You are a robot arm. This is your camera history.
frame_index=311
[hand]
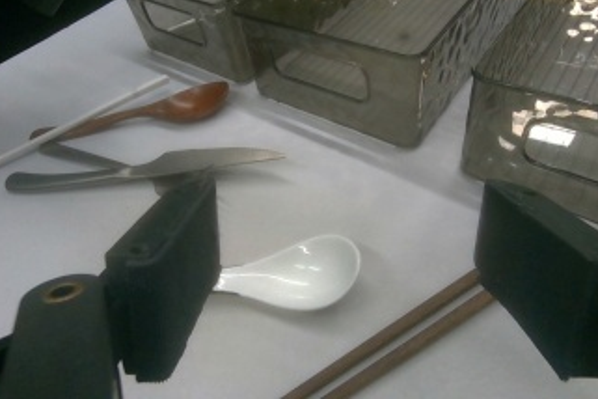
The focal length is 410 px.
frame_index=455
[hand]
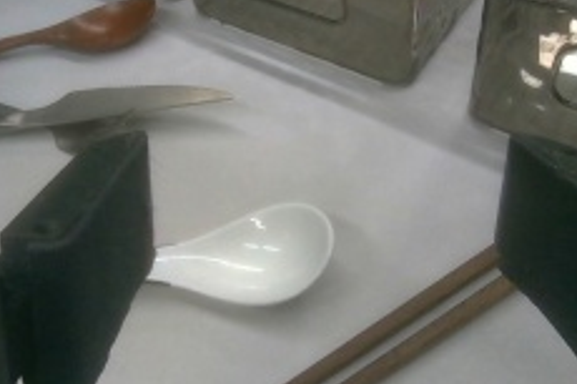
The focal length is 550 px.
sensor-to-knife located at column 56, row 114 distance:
11.5 inches
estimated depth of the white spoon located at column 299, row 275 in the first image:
9.2 inches
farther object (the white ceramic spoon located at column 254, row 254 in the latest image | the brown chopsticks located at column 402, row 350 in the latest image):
The white ceramic spoon
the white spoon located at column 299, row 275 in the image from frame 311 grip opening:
1.4 inches
